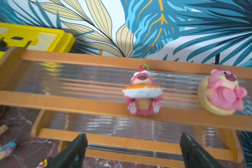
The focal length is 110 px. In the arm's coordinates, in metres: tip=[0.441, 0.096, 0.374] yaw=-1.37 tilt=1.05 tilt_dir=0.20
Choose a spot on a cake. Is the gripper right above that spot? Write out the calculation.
Cake: at (141, 92)
Spot straight below the gripper: (132, 148)
Offset right in the picture: about 0.010 m
Offset up in the picture: about 0.048 m
Picture right, in the arm's axes = (cos(yaw), sin(yaw)) = (cos(-1.37), sin(-1.37)) = (0.199, -0.980)
Picture up, in the arm's axes = (-sin(yaw), cos(yaw)) = (0.980, 0.199)
Move = offset right * picture right + offset up * picture up = 0.010 * (0.199, -0.980) + 0.048 * (0.980, 0.199) = (0.049, 0.000) m
Goal = tip + move = (0.441, 0.096) + (0.049, 0.000) = (0.490, 0.096) m
Length of the move = sqrt(0.049^2 + 0.000^2) = 0.049 m
Lined up (within 0.02 m)? 0.049 >= 0.02, so no
